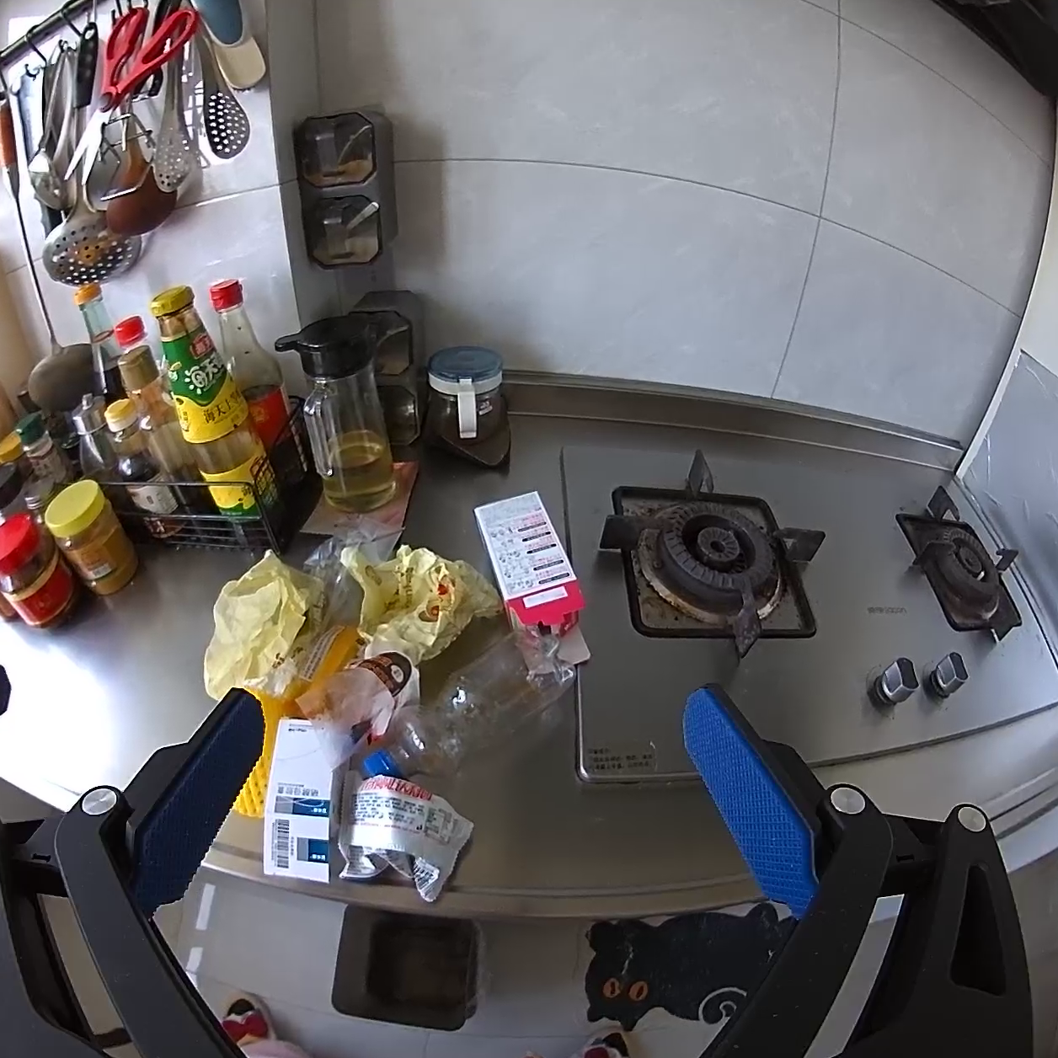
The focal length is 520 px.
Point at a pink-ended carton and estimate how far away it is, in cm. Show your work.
Pixel: (535, 574)
Opposite edges: (496, 579), (565, 554)
Size in the image = √((565 − 496)² + (579 − 554)²) = 73 px
Physical size ≈ 5.8 cm
Depth = focal length × physical size / size in the image = 520 × 5.8 / 73 = 41.3 cm
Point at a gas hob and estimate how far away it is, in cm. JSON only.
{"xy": [834, 632], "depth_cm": 40.9}
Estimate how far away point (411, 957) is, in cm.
67.3
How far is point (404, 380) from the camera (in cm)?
55.7
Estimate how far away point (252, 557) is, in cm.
49.7
